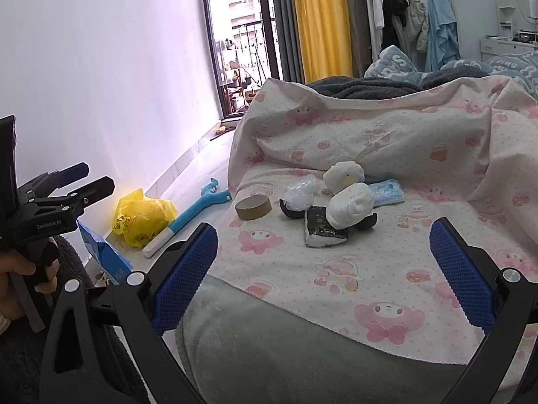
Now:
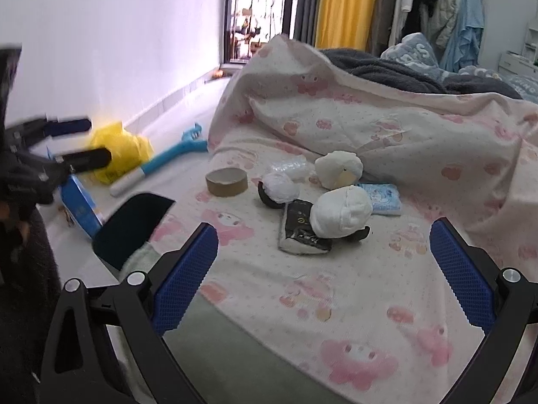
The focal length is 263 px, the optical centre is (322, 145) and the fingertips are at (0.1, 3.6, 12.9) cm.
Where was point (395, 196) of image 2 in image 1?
[396, 187]
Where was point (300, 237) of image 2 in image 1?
[321, 232]
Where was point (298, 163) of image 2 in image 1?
[309, 180]
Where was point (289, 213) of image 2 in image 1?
[309, 218]
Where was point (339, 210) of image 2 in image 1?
[346, 202]
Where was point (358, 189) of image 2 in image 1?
[359, 184]
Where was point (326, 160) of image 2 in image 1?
[331, 172]
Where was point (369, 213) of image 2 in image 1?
[372, 200]
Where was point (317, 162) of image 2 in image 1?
[324, 177]
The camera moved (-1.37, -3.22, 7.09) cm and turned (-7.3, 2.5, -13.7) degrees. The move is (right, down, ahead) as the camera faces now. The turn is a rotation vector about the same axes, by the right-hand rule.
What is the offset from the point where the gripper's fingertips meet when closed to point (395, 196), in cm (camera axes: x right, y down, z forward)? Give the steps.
Same point in image 1: (396, 187)
Lens distortion: small
Without the rotation = (396, 187) rotated by (7.3, -2.5, 13.7) degrees = (375, 168)
Shift in y = 168 − 196 = -28 px
Pixels from centre = 168 − 145 = 23 px
Depth = (focal length × move down − pixels from centre × move ahead) ÷ shift = (263 × (-3.22) − 23 × 7.09) ÷ (-28) = (-846.86 − 163.07) ÷ (-28) = -1009.93 ÷ (-28) = 36.1 cm
Right of the camera ≈ 10.4 cm
Down from the camera ≈ 7.3 cm
From the fingertips = (right, down, depth) − fingertips = (10.4, 7.3, 36.1) − (0.1, 3.6, 12.9) = (10.3, 3.7, 23.2) cm
Would closing now pinch that exact spot? no
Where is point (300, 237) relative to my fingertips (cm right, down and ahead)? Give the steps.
Same point in image 1: (321, 232)
Lens distortion: small
Without the rotation = (321, 232) rotated by (7.3, -2.5, 13.7) degrees = (294, 193)
Shift in y = 193 − 237 = -44 px
Pixels from centre = 193 − 145 = 48 px
Depth = (focal length × move down − pixels from centre × move ahead) ÷ shift = (263 × (-3.22) − 48 × 7.09) ÷ (-44) = (-846.86 − 340.32) ÷ (-44) = -1187.18 ÷ (-44) = 27.0 cm
Right of the camera ≈ -2.4 cm
Down from the camera ≈ 9.8 cm
From the fingertips = (right, down, depth) − fingertips = (-2.4, 9.8, 27.0) − (0.1, 3.6, 12.9) = (-2.5, 6.2, 14.1) cm
Would closing now pinch that exact spot? no
